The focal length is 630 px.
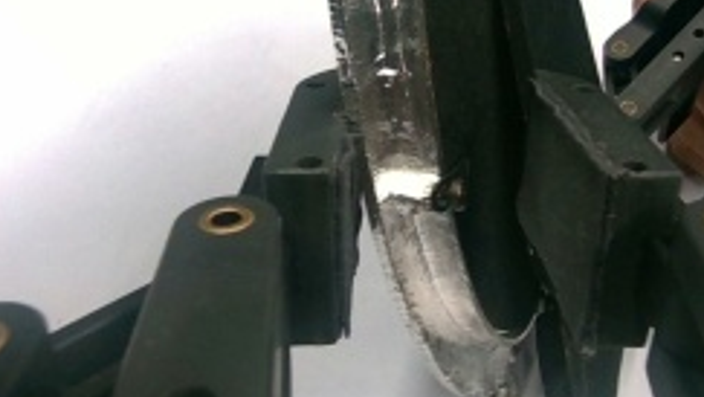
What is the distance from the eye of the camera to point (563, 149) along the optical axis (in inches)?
3.31

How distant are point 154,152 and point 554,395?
0.134 metres

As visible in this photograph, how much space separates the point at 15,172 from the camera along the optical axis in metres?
0.180

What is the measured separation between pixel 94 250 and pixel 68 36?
9.1 cm

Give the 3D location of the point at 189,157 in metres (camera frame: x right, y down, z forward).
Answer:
(-0.050, -0.013, 0.199)

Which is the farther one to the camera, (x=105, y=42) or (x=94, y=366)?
(x=105, y=42)

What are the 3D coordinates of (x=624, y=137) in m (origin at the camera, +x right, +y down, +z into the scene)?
(0.036, -0.008, 0.081)

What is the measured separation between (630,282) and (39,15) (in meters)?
0.218

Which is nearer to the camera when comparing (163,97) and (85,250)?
(85,250)

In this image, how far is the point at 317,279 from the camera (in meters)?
0.080

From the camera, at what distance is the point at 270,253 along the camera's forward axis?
66mm

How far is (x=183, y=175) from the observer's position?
19.4 centimetres

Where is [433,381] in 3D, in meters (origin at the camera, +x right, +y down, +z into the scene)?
(0.022, 0.048, 0.171)

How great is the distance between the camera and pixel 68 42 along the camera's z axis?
218mm

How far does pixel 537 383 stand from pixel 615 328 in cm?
10.9

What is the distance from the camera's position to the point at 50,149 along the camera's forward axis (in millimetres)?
187

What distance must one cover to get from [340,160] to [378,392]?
100mm

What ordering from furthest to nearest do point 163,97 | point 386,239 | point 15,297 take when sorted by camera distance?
point 163,97, point 15,297, point 386,239

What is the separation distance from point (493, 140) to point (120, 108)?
14.6 cm

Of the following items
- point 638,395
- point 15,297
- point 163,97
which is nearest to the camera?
point 15,297

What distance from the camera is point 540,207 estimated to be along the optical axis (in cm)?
9.1

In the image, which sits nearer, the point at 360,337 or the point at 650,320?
the point at 650,320

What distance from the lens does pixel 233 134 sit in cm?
21.0
